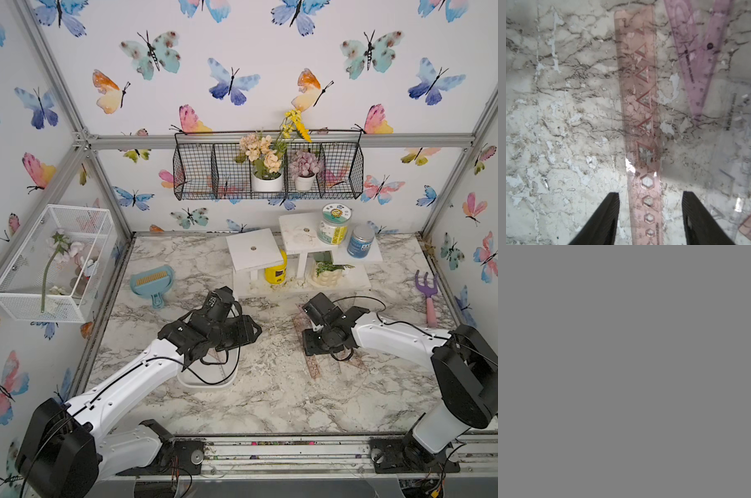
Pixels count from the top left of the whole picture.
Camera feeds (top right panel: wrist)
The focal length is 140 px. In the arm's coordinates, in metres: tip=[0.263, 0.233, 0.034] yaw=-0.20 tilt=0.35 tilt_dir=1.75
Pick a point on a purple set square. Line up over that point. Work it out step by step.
Purple set square: pixel (699, 54)
Going straight down, the gripper lands at: (652, 179)
Offset right in the picture ≈ 0.034 m
Offset up in the picture ≈ 0.097 m
Picture right, in the arm's axes = (cos(yaw), sin(yaw)) = (cos(-0.20), sin(-0.20)) = (0.980, -0.199)
Picture up, in the arm's axes = (-sin(yaw), cos(yaw)) = (0.199, 0.980)
Move = offset right * picture right + offset up * picture up = 0.034 * (0.980, -0.199) + 0.097 * (0.199, 0.980) = (0.053, 0.088) m
Goal = tip + move = (0.263, 0.233) + (0.053, 0.088) = (0.316, 0.321) m
Distance to move = sqrt(0.053^2 + 0.088^2) = 0.103 m
Lined up before moving (within 0.02 m)? 0.103 >= 0.02, so no
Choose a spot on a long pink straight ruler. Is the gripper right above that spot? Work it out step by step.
Long pink straight ruler: pixel (639, 102)
Going straight down, the gripper lands at: (652, 179)
Offset right in the picture ≈ -0.011 m
Offset up in the picture ≈ 0.063 m
Picture right, in the arm's axes = (cos(yaw), sin(yaw)) = (cos(-0.20), sin(-0.20)) = (0.980, -0.199)
Picture up, in the arm's axes = (-sin(yaw), cos(yaw)) = (0.199, 0.980)
Move = offset right * picture right + offset up * picture up = -0.011 * (0.980, -0.199) + 0.063 * (0.199, 0.980) = (0.002, 0.064) m
Goal = tip + move = (0.263, 0.233) + (0.002, 0.064) = (0.265, 0.297) m
Distance to move = sqrt(0.002^2 + 0.064^2) = 0.064 m
Lined up (within 0.02 m)? 0.064 >= 0.02, so no
